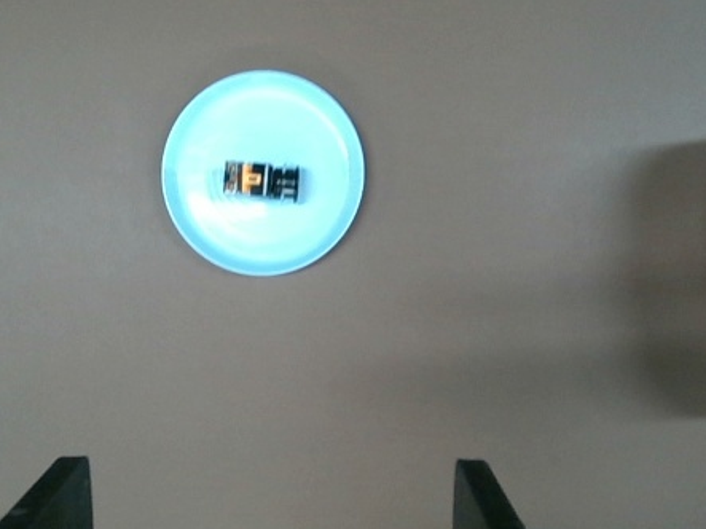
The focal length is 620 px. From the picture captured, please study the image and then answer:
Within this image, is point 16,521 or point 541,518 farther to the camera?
point 541,518

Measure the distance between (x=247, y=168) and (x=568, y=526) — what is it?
1.479 feet

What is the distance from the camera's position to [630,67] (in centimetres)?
58.8

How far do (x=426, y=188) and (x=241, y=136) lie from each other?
7.07 inches

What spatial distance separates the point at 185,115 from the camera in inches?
21.99

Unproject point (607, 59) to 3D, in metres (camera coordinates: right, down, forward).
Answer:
(0.236, -0.191, 0.587)

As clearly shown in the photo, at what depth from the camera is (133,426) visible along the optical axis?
0.580m

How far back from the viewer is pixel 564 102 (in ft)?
1.925

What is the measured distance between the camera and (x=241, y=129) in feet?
1.871

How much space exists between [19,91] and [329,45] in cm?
29.8

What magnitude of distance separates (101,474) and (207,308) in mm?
192

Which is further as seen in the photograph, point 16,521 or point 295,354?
point 295,354

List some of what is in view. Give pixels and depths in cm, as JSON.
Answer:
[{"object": "light blue plate", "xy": [203, 212], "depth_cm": 57.0}, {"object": "orange switch", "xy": [262, 182], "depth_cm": 54.0}]

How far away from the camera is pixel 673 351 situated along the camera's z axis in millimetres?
598

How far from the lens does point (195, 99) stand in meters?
0.558

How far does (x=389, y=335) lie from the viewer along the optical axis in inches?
23.11

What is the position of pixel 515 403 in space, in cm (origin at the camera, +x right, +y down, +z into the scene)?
(15.2, 13.1, 59.4)

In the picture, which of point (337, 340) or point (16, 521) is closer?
point (16, 521)
